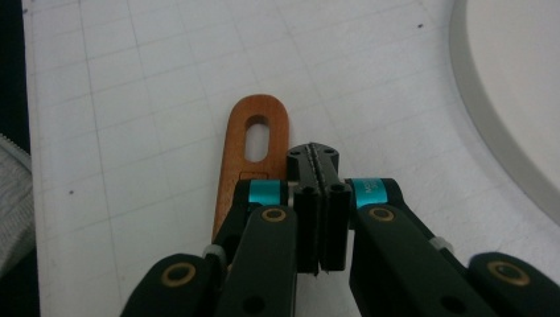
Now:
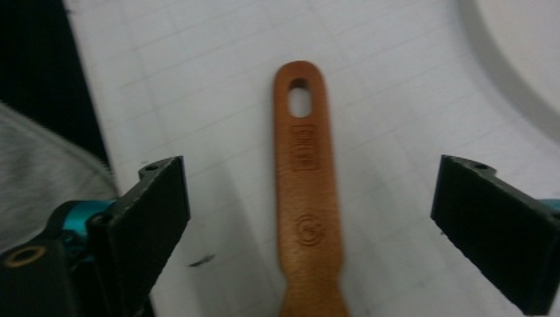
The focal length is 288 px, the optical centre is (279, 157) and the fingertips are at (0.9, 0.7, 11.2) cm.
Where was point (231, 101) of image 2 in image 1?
[182, 131]
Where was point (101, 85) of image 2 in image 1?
[40, 96]
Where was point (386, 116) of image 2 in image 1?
[355, 167]
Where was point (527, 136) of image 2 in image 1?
[516, 205]
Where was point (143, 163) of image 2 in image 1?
[70, 192]
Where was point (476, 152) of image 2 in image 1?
[455, 219]
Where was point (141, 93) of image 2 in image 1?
[84, 110]
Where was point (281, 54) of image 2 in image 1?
[248, 82]
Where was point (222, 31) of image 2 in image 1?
[187, 49]
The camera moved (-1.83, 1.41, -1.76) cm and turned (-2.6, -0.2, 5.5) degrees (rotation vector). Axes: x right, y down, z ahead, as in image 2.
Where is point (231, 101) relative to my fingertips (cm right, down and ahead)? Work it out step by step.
In image 1: (182, 131)
Lens distortion: small
With the camera's turn undone = (182, 131) rotated by (2.6, 0.2, -5.5) degrees = (180, 127)
Parallax in x = 180 - 231 = -51 px
Pixels from centre = 180 - 279 = -99 px
Depth = (focal length * move right - pixels from centre * move ahead) / parallax = (288 * (-1.83) - (-99) * (-1.76)) / (-51) = (-527.04 - 174.24) / (-51) = -701.28 / (-51) = 13.8 cm
Right of the camera = (x - centre x) * depth / focal length = (231 - 279) * 13.8 / 288 = -2.3 cm
Down from the camera = (y - centre y) * depth / focal length = (101 - 157) * 13.8 / 288 = -2.7 cm
Offset = (right, down, depth) - fingertips = (-2.3, -2.7, 13.8) - (0.9, 0.7, 11.2) = (-3.2, -3.4, 2.6) cm
Between the fingers? no
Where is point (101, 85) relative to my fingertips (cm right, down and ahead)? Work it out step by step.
In image 1: (40, 96)
Lens distortion: small
With the camera's turn undone = (40, 96) rotated by (2.6, 0.2, -5.5) degrees = (34, 106)
Parallax in x = 34 - 101 = -67 px
Pixels from centre = 34 - 279 = -245 px
Depth = (focal length * move right - pixels from centre * move ahead) / parallax = (288 * (-1.83) - (-245) * (-1.76)) / (-67) = (-527.04 - 431.2) / (-67) = -958.24 / (-67) = 14.3 cm
Right of the camera ~ -9.0 cm
Down from the camera ~ -3.7 cm
Offset = (right, down, depth) - fingertips = (-9.0, -3.7, 14.3) - (0.9, 0.7, 11.2) = (-9.9, -4.4, 3.1) cm
Between the fingers? no
